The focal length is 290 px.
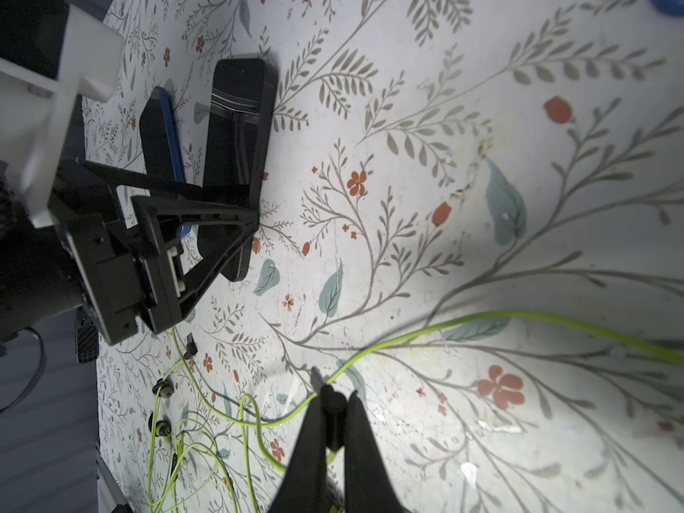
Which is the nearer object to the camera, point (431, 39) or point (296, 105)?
point (431, 39)

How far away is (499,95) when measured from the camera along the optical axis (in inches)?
4.25

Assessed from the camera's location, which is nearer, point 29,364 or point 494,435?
point 494,435

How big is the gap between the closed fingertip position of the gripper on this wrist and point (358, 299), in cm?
6.5

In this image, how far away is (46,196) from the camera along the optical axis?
0.433 feet

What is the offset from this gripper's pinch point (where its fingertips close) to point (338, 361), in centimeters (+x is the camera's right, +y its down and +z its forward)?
(-0.2, 0.6, 6.9)

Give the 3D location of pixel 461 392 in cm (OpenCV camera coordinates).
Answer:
(5.0, 5.3, 12.2)

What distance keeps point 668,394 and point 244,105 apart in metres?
0.24

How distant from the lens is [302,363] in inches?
7.22

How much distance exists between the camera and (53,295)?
139 mm

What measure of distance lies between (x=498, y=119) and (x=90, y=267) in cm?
18.3

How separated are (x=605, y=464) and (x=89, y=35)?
24.0 cm

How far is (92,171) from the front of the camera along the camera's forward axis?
0.593 ft

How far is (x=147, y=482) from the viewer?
383mm

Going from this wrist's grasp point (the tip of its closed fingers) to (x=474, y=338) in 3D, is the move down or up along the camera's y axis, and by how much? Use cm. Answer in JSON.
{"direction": "up", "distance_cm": 1.8}

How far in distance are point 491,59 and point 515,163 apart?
39 mm

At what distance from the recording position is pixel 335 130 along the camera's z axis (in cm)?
15.8

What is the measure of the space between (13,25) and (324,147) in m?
0.13

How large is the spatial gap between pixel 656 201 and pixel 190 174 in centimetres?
30.5

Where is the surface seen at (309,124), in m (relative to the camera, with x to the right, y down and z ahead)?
(-0.019, -0.074, 0.170)

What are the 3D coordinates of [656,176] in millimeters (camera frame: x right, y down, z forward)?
(92, -22, 84)

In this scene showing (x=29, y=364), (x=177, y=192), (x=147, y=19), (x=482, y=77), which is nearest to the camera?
(x=482, y=77)

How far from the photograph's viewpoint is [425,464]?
13.5 centimetres

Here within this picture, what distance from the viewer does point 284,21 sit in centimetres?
17.9

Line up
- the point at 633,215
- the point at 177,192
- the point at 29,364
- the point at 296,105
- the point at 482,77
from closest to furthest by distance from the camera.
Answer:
the point at 633,215
the point at 482,77
the point at 296,105
the point at 177,192
the point at 29,364

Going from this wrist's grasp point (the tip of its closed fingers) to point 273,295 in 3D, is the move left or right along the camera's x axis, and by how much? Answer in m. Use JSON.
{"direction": "left", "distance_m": 0.047}

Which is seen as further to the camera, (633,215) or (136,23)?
(136,23)
